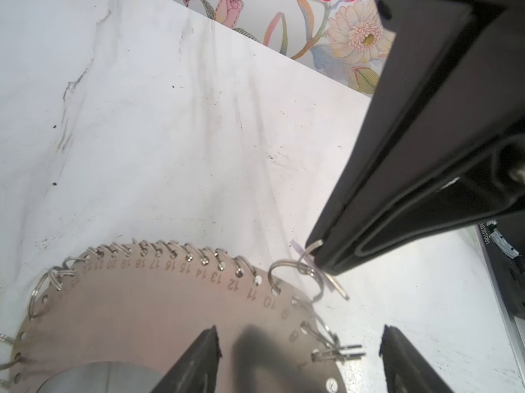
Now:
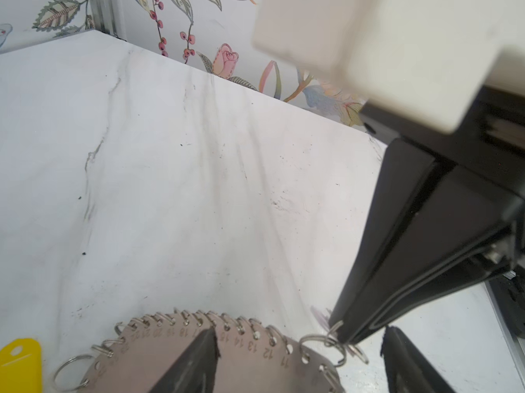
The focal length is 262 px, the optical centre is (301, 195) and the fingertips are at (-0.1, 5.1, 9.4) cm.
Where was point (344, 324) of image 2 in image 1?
[324, 245]
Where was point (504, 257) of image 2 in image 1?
out of view
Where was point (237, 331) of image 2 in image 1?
[200, 262]
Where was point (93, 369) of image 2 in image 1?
[40, 302]
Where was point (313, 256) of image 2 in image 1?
[307, 214]
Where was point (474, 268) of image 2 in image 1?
[494, 194]
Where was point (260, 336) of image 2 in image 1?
[225, 267]
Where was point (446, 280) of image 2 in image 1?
[454, 206]
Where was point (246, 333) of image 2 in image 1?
[210, 264]
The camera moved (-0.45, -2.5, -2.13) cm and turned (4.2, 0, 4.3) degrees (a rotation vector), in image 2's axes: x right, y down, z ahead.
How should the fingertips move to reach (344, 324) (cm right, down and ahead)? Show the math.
Match in image 1: (324, 245)
Lens distortion: small, but non-square pixels can throw off triangulation
Estimated depth ≈ 10.8 cm
Right of the camera ≈ 1.8 cm
Down from the camera ≈ 5.0 cm
Offset = (right, down, depth) - fingertips = (1.8, 5.0, 10.8) - (-0.1, 5.1, 9.4) = (1.9, -0.1, 1.4) cm
Would the fingertips close on that exact spot? maybe
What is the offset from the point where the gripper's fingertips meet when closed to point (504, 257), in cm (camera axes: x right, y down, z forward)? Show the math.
Match in image 1: out of view, so can't triangulate
Estimated depth ≈ 10.3 cm
Right of the camera = (x - centre x) × depth / focal length = (504 - 301) × 10.3 / 262 = 8.0 cm
Down from the camera = (y - centre y) × depth / focal length = (257 - 195) × 10.3 / 262 = 2.4 cm
Offset = (right, down, depth) - fingertips = (8.0, 2.4, 10.3) - (-0.1, 5.1, 9.4) = (8.1, -2.7, 0.9) cm
Would the fingertips close on that exact spot? no
